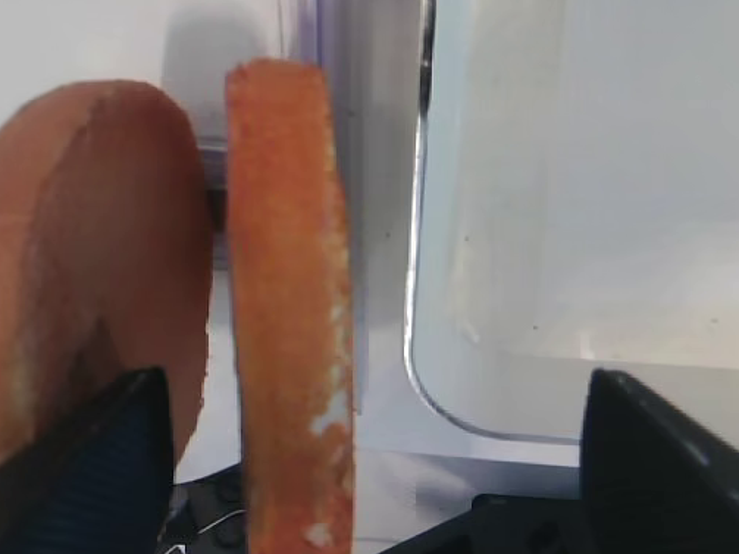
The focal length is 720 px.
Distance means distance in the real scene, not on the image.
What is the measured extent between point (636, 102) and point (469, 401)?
90 mm

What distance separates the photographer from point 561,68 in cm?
16.8

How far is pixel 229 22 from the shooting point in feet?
0.554

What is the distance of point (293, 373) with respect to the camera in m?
0.101

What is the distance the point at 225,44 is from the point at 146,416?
9.9 centimetres

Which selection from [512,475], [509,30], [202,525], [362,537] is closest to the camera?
[509,30]

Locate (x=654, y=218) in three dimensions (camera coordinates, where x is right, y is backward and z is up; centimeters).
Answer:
(7.4, -18.7, 1.5)

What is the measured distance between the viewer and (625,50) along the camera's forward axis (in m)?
0.165

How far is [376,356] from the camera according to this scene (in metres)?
0.218

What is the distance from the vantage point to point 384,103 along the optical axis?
17.6 cm

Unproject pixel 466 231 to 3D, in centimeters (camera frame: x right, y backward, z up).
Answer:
(2.6, -19.3, 1.2)

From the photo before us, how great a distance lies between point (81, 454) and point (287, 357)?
28mm

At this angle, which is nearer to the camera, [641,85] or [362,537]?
[641,85]

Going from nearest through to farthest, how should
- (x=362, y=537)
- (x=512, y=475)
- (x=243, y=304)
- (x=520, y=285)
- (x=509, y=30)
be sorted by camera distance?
(x=243, y=304) < (x=509, y=30) < (x=520, y=285) < (x=512, y=475) < (x=362, y=537)

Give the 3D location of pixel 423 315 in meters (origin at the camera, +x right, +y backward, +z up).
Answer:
(0.015, -0.200, -0.011)

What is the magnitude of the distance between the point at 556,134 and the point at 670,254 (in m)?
0.047

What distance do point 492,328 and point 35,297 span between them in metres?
0.133

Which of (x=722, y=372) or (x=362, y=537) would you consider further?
(x=362, y=537)

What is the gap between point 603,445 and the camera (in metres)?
0.110

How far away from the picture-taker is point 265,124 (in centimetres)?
10.6

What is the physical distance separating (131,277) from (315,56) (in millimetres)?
71

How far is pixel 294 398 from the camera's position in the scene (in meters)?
0.102

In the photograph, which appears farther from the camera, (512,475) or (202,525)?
(202,525)
